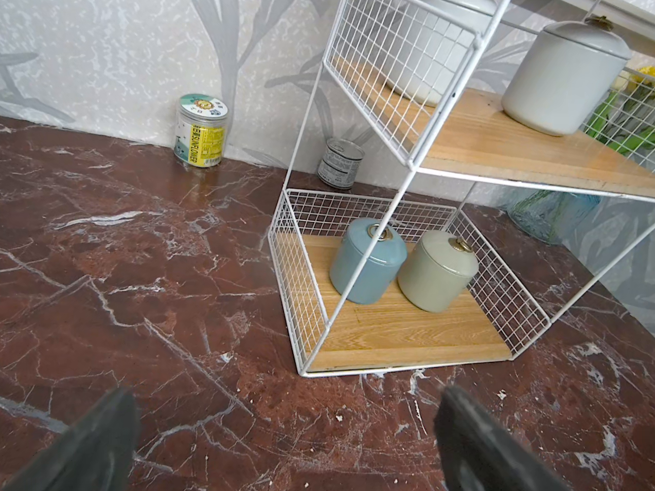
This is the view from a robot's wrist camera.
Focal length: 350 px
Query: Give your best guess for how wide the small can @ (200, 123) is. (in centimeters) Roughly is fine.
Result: about 8 cm
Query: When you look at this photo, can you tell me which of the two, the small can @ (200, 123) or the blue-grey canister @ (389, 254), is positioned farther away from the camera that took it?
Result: the small can
